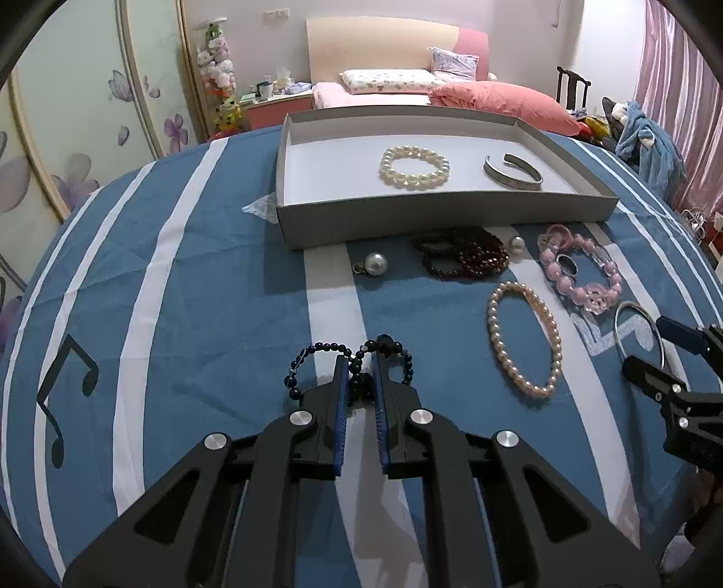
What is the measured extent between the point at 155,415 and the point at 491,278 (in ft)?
0.684

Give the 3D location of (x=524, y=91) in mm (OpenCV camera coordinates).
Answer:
(818, -1009, 933)

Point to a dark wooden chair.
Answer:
[573,88]

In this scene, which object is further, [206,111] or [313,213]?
[206,111]

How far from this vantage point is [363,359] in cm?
12.9

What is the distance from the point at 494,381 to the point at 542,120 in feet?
4.599

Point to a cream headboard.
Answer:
(384, 43)

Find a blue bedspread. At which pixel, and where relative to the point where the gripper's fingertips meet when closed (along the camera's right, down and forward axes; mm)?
(190, 289), offset (-110, -37, 26)

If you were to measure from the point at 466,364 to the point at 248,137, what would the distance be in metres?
0.367

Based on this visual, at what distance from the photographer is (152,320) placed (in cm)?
14.2

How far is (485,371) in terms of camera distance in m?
0.124

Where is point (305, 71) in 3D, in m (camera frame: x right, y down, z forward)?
(-0.403, -1.622, 1.527)

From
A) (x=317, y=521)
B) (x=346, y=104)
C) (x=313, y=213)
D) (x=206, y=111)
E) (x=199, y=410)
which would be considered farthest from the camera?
(x=206, y=111)

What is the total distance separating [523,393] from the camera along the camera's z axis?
0.380 feet

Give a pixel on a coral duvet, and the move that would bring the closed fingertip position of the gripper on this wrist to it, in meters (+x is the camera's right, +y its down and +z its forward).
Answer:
(505, 102), offset (0.642, -0.880, 0.761)

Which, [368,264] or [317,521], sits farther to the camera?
[368,264]

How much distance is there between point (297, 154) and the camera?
0.847 feet

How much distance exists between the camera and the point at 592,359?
123 mm

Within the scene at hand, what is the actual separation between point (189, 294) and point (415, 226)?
15.1cm

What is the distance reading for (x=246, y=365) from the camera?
0.418 feet

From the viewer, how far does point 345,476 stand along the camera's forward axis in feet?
0.321
